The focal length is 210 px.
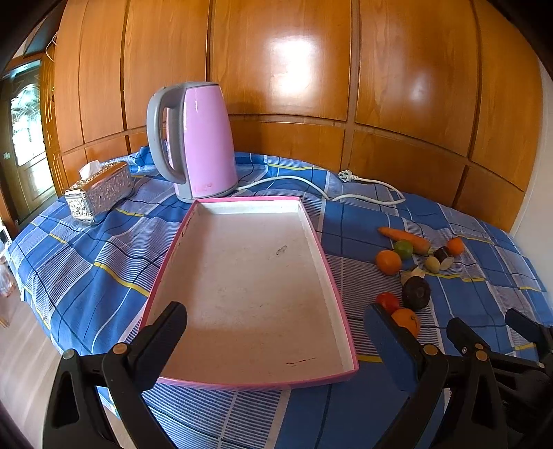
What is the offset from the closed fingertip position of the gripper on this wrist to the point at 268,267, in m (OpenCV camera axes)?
(-0.007, -0.001, 0.140)

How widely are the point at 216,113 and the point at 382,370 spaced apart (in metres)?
0.459

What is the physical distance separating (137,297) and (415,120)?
2.236ft

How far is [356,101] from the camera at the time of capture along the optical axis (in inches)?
16.54

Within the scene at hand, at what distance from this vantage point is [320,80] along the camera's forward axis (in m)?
0.408

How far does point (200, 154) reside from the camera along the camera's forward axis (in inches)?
14.05

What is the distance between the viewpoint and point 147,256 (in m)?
0.271

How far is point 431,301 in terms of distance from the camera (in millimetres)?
229

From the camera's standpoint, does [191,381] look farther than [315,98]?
No

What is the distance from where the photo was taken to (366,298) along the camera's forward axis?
0.237 m

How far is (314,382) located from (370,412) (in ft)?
0.231

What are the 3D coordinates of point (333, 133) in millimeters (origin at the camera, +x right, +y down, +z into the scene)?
(153, -277, 486)

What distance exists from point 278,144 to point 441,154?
1.545 feet

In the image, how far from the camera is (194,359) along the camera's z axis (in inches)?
6.52

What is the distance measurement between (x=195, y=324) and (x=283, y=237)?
0.590 feet

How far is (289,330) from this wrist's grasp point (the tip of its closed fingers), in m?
0.088

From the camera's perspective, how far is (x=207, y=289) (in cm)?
23.6

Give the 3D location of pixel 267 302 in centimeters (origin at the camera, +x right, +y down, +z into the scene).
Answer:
(-0.7, 6.7, 22.5)

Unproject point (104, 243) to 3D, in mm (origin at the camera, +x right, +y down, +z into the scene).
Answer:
(-302, 5, 289)

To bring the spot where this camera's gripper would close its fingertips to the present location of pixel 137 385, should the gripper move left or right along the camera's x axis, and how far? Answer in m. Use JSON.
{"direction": "left", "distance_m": 0.050}

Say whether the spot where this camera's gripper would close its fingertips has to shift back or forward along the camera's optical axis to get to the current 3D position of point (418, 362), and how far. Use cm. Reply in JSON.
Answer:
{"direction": "back", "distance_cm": 7.6}

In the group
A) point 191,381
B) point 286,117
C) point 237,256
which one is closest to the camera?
point 191,381

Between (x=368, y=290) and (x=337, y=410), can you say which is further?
(x=368, y=290)

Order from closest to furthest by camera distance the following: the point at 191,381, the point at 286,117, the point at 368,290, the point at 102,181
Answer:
1. the point at 191,381
2. the point at 368,290
3. the point at 102,181
4. the point at 286,117

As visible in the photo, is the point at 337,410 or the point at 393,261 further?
the point at 393,261

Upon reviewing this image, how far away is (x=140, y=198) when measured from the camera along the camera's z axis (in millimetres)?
447

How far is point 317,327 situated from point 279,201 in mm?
228
